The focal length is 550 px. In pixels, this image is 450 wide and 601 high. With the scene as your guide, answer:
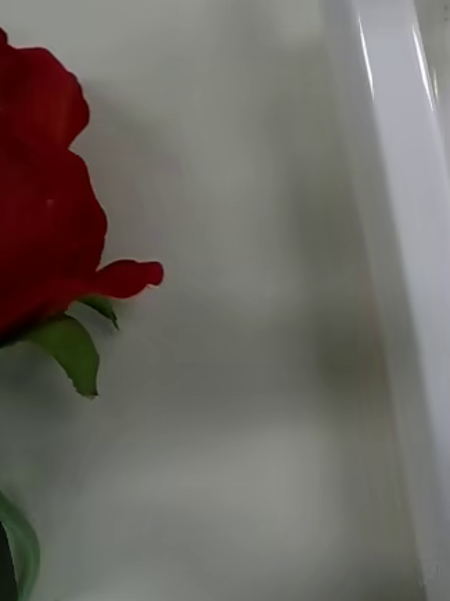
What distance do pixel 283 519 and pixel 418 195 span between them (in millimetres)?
87

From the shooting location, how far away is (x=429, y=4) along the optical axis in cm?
12.8

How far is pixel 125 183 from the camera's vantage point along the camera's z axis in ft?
0.446

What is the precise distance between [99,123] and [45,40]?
2.5 cm

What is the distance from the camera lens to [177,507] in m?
0.141

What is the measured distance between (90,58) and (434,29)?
0.281 ft

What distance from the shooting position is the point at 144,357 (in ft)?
0.456

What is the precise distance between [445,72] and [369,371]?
0.248ft

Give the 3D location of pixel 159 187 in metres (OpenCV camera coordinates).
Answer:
(-0.016, -0.028, 0.135)

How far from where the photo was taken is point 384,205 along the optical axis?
127 millimetres

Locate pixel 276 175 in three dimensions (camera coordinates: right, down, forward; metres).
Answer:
(0.013, -0.031, 0.134)

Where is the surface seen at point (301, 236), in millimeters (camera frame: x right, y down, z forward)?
(19, -16, 135)

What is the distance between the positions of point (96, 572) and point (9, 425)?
4.4cm

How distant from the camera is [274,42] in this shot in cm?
13.1

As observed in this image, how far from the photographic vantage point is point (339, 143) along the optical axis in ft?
0.435

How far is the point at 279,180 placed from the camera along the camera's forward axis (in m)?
0.134

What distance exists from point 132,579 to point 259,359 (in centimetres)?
6.6

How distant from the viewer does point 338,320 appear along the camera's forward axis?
0.446 ft
